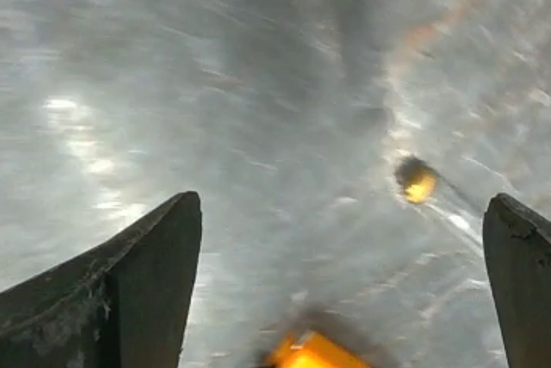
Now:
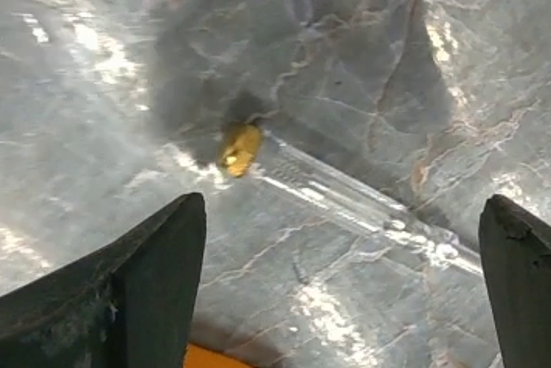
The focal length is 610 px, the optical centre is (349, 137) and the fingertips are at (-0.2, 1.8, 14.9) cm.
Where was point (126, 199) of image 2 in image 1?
[324, 216]
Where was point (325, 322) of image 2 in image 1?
[436, 339]
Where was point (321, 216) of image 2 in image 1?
[455, 247]
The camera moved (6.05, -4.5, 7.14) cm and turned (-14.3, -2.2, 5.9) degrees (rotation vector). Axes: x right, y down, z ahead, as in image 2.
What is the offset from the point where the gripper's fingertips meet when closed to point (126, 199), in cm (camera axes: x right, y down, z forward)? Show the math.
In image 1: (324, 216)
Lens distortion: small
Corrected for the turn = (324, 216) rotated by (14.3, 2.2, -5.9) degrees = (348, 64)
Shift in x = 348 − 126 = 222 px
Pixels from centre = 348 − 349 = -1 px
Depth = (focal length × move right − pixels from centre × move ahead) / shift = (610 × 6.05 − (-1) × 7.14) / 222 = (3690.5 − (-7.14)) / 222 = 3697.64 / 222 = 16.7 cm
Right of the camera = (x − centre x) × depth / focal length = (126 − 349) × 16.7 / 610 = -6.1 cm
Down from the camera = (y − centre y) × depth / focal length = (199 − 137) × 16.7 / 610 = 1.7 cm
From the fingertips = (right, down, depth) − fingertips = (-6.1, 1.7, 16.7) − (-0.2, 1.8, 14.9) = (-5.9, -0.1, 1.8) cm
If I closed now, would that point be between the fingertips? no
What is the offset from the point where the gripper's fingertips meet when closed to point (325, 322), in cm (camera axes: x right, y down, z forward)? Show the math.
In image 1: (436, 339)
Lens distortion: small
Corrected for the turn = (436, 339) rotated by (14.3, 2.2, -5.9) degrees = (467, 170)
Shift in y = 170 − 322 = -152 px
Pixels from centre = 170 − 137 = 33 px
Depth = (focal length × move down − pixels from centre × move ahead) / shift = (610 × (-4.5) − 33 × 7.14) / (-152) = (-2745 − 235.62) / (-152) = -2980.62 / (-152) = 19.6 cm
Right of the camera = (x − centre x) × depth / focal length = (325 − 349) × 19.6 / 610 = -0.8 cm
Down from the camera = (y − centre y) × depth / focal length = (322 − 137) × 19.6 / 610 = 5.9 cm
From the fingertips = (right, down, depth) − fingertips = (-0.8, 5.9, 19.6) − (-0.2, 1.8, 14.9) = (-0.6, 4.1, 4.7) cm
If I closed now, would that point be between the fingertips? no
